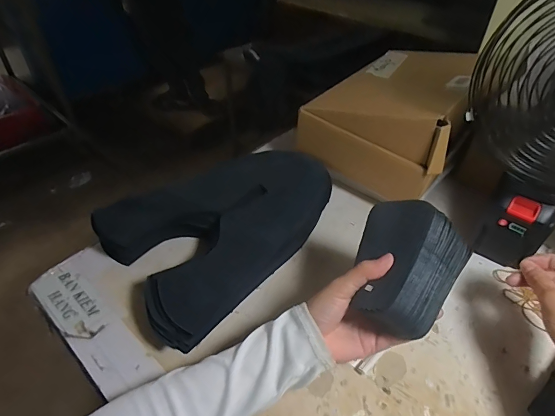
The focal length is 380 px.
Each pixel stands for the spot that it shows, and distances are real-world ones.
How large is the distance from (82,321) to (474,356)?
1.441 feet

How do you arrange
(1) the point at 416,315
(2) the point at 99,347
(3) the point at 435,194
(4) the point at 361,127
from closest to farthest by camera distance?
1. (1) the point at 416,315
2. (2) the point at 99,347
3. (4) the point at 361,127
4. (3) the point at 435,194

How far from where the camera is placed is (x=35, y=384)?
4.275ft

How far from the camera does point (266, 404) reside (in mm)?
328

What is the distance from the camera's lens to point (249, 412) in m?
0.326

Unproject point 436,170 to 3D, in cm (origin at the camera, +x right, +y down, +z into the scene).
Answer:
(19.6, -4.6, 46.7)

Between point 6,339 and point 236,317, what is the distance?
4.296ft

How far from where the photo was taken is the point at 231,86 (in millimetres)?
1663

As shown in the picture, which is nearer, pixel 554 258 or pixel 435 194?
pixel 554 258

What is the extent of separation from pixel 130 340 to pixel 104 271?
113mm

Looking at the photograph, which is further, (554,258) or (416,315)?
(554,258)

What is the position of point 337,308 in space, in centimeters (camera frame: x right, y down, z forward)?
(5.4, 9.0, 34.1)

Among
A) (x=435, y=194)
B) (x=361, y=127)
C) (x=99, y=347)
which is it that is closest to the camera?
(x=99, y=347)

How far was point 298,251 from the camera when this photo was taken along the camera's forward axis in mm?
514

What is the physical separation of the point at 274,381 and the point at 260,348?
3.0 centimetres

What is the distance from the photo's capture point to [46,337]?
52.36 inches

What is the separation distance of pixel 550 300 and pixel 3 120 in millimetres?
2590

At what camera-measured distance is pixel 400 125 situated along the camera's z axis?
46.8 cm

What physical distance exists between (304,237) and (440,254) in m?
0.214

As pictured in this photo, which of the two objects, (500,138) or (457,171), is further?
(457,171)

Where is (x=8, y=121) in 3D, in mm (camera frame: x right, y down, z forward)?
(-1524, -492, 2153)

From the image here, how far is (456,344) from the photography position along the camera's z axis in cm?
42.3

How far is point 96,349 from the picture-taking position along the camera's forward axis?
0.415 m
